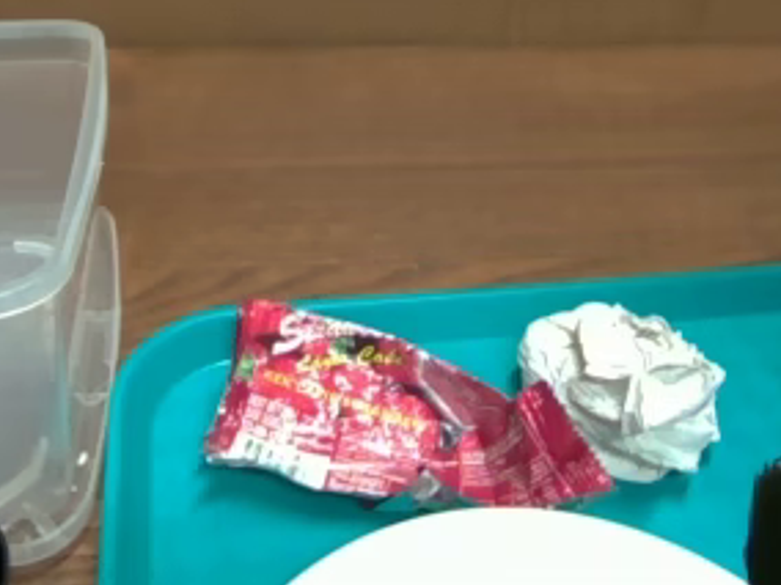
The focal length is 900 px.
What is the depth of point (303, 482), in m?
0.29
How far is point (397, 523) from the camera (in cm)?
25.9
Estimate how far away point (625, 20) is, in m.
0.64
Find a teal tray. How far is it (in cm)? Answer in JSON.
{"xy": [215, 531], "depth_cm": 28.2}
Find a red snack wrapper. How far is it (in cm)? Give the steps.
Position in the image: (350, 416)
Endpoints: (231, 379), (609, 476)
Size in the image = √((609 − 231)² + (476 − 379)²) = 390 px
True size ≈ 12.6 cm
Depth = focal length × true size / size in the image = 900 × 12.6 / 390 = 29.1 cm
